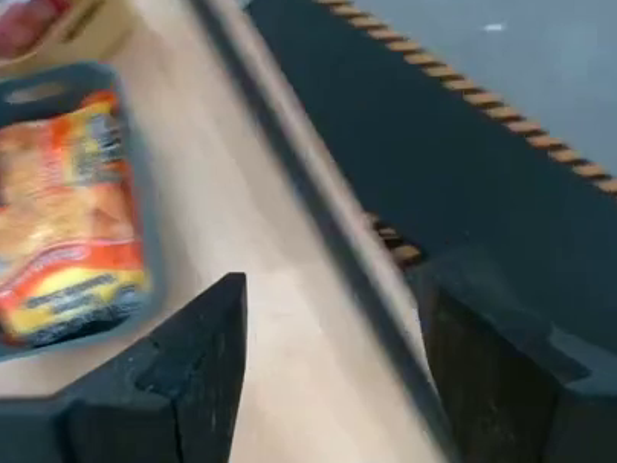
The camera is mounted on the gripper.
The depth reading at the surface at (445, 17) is 139 centimetres.
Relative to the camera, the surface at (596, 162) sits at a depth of 128 centimetres.
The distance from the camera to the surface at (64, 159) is 35 centimetres.
